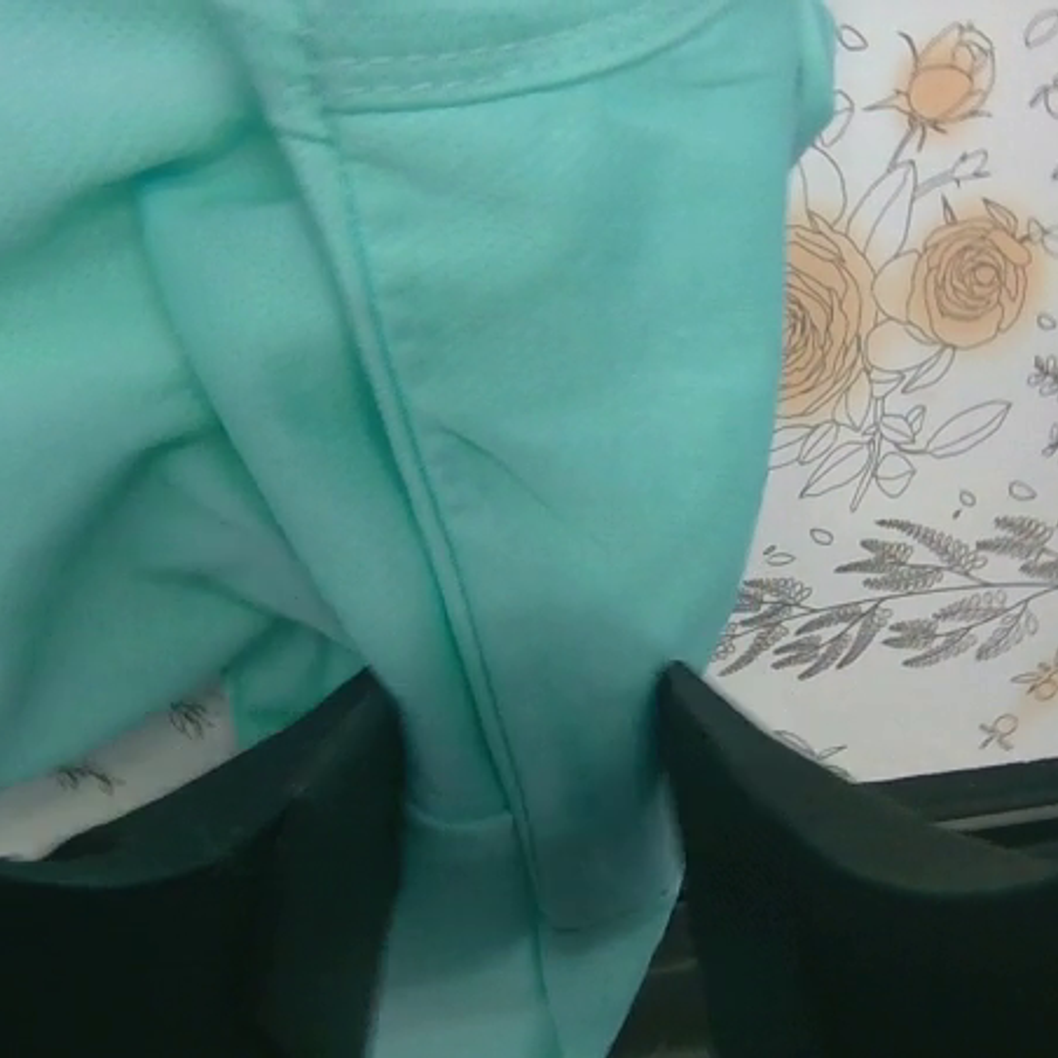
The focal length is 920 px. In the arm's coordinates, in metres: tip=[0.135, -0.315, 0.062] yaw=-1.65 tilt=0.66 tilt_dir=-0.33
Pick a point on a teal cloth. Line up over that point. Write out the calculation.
Teal cloth: at (284, 345)
Going straight down, the gripper lands at: (530, 681)
Gap right in the picture ~ -0.034 m
Gap up in the picture ~ 0.052 m
Picture right, in the arm's axes = (cos(yaw), sin(yaw)) = (cos(-1.65), sin(-1.65)) = (-0.079, -0.997)
Picture up, in the arm's axes = (-sin(yaw), cos(yaw)) = (0.997, -0.079)
Move = gap right * picture right + gap up * picture up = -0.034 * (-0.079, -0.997) + 0.052 * (0.997, -0.079) = (0.055, 0.030) m
Goal = tip + move = (0.135, -0.315) + (0.055, 0.030) = (0.190, -0.285) m
Distance to move = sqrt(0.055**2 + 0.030**2) = 0.063 m
Lined up already (within 0.02 m)? 0.063 >= 0.02, so no
